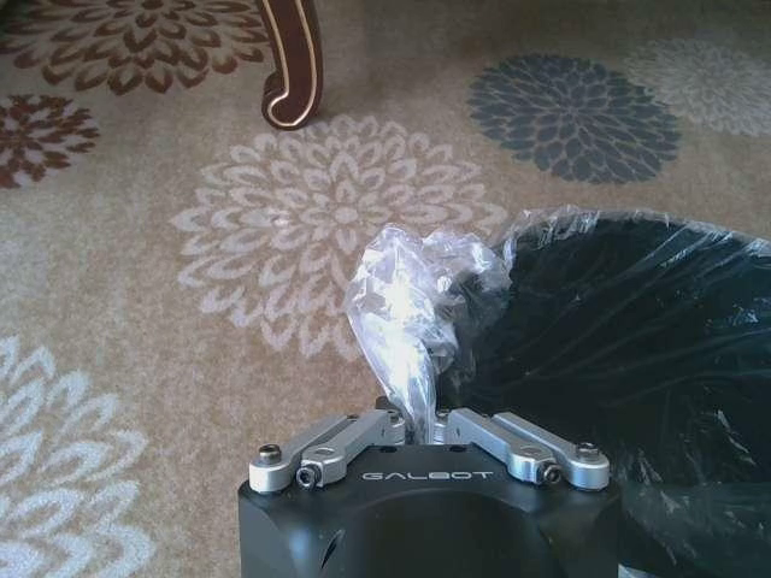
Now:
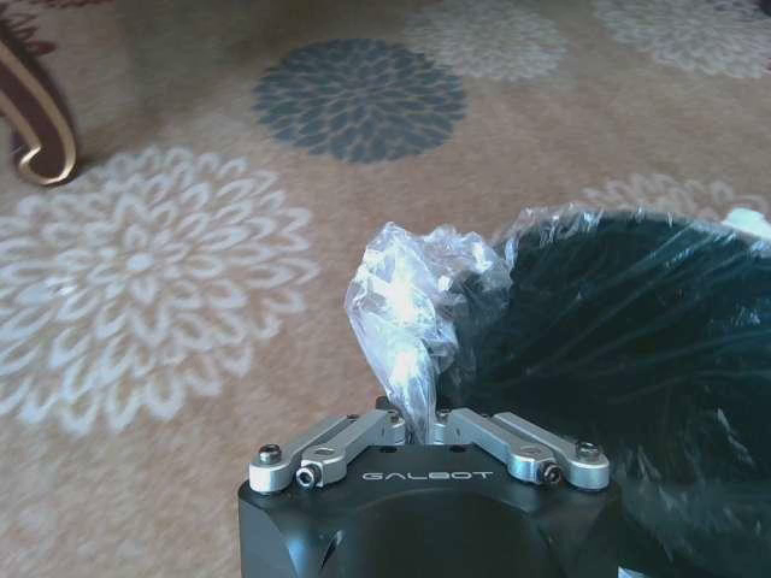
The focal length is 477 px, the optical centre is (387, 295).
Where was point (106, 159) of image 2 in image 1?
[331, 117]
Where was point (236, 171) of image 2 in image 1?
[443, 156]
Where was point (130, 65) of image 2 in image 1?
[364, 39]
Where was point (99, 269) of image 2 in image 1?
[311, 211]
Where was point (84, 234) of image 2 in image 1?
[303, 177]
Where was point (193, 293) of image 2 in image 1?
hidden
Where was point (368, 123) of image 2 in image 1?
[574, 142]
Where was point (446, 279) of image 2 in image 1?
moved
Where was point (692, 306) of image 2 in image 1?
moved
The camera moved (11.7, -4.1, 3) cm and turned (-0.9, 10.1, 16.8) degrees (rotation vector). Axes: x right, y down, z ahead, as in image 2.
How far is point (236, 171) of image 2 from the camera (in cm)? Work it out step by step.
Match in image 1: (443, 156)
Lens distortion: small
With the camera's turn undone = (443, 156) rotated by (0.9, -10.1, -16.8) degrees = (316, 150)
Disparity in x = 316 - 236 = 80 px
Pixels from centre = 316 - 387 = -71 px
Depth = (focal length * move right - pixels from centre * move ahead) / disparity = (477 * 11.7 - (-71) * 3) / 80 = (5580.9 - (-213)) / 80 = 5793.9 / 80 = 72.4 cm
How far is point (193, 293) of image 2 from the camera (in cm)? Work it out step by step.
Match in image 1: hidden, so can't triangulate
Estimated depth ≈ 58.5 cm
